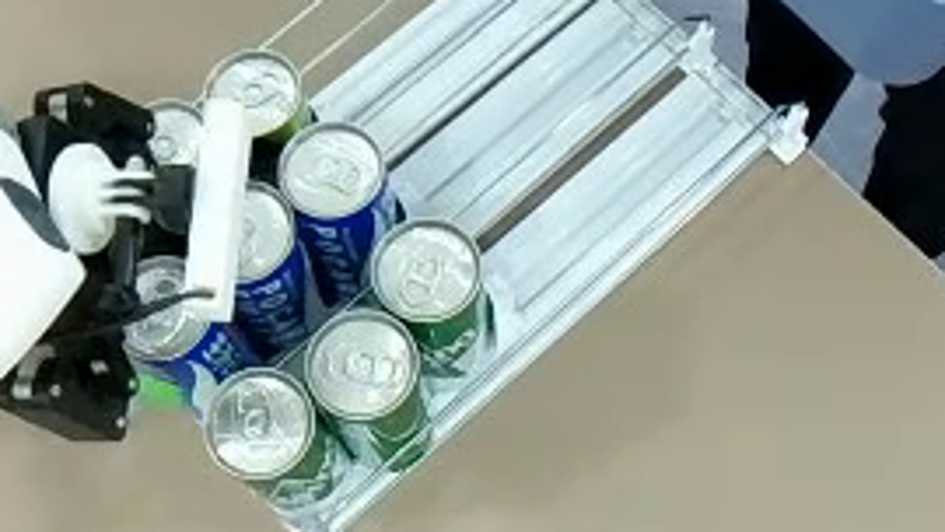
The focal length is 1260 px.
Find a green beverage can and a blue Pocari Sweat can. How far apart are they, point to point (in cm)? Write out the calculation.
Green beverage can: pixel (274, 442), depth ≈ 55.5 cm
Blue Pocari Sweat can: pixel (344, 201), depth ≈ 59.3 cm
Offset in the image plane ≈ 11.2 cm
Depth offset = 59.3 - 55.5 = 3.8 cm
Distance = sqrt(offset in the image plane^2 + depth offset^2) = sqrt(11.2^2 + 3.8^2) = 11.8 cm
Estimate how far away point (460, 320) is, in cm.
58.1
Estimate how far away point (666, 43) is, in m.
0.765
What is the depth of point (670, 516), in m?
0.668
